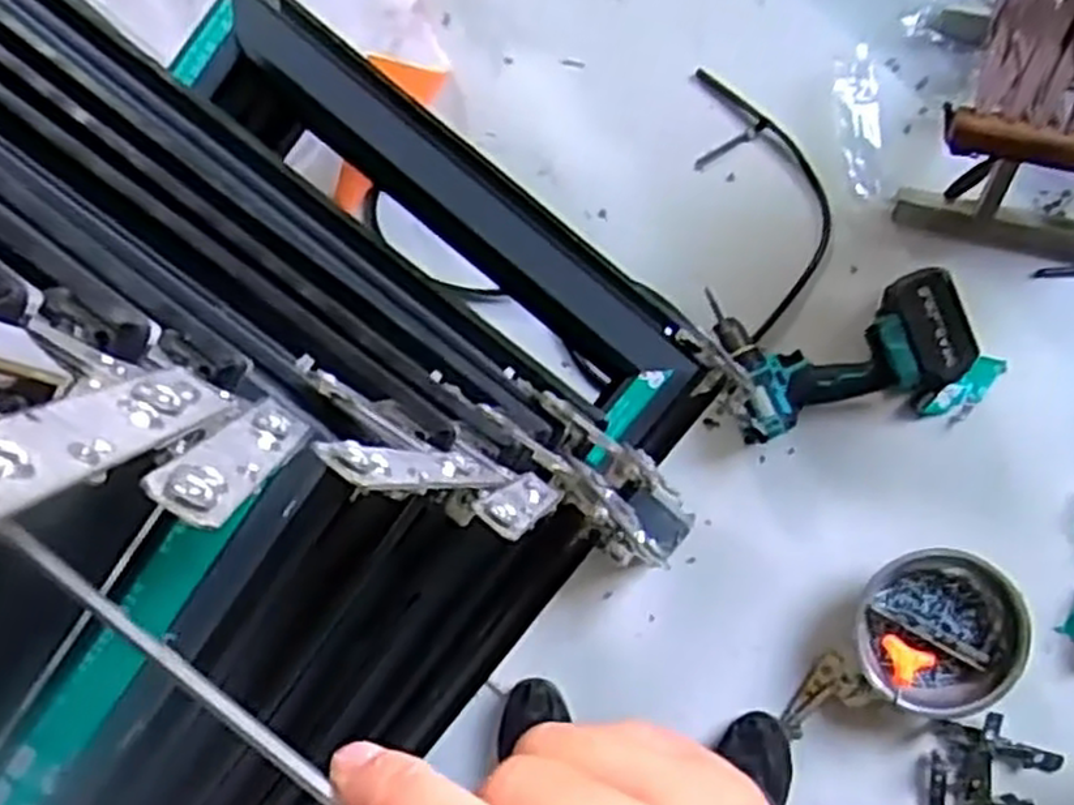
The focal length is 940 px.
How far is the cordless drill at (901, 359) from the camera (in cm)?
103.3
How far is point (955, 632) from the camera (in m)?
1.024
